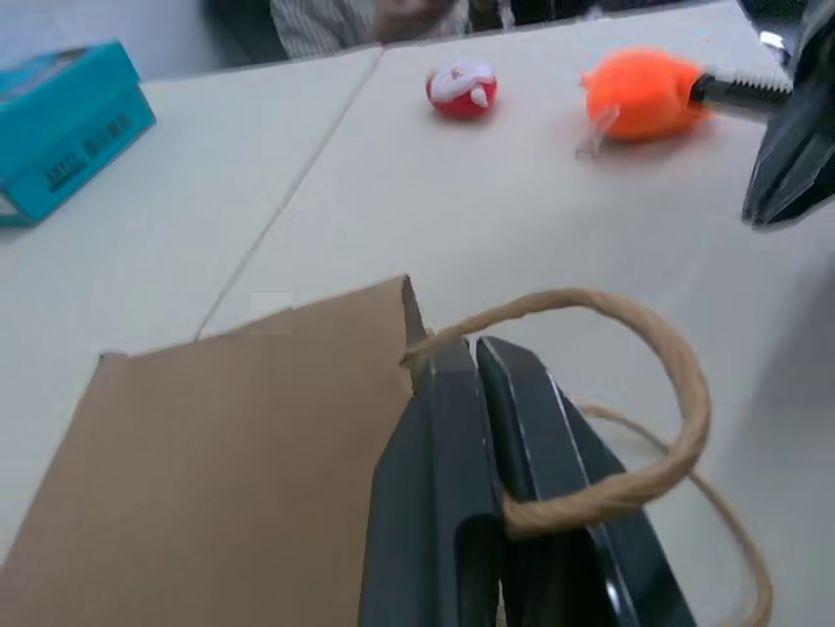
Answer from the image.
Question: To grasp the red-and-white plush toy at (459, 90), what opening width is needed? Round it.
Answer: Roughly 0.06 m.

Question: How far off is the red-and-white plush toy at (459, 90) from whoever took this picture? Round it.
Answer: Depth: 0.44 m.

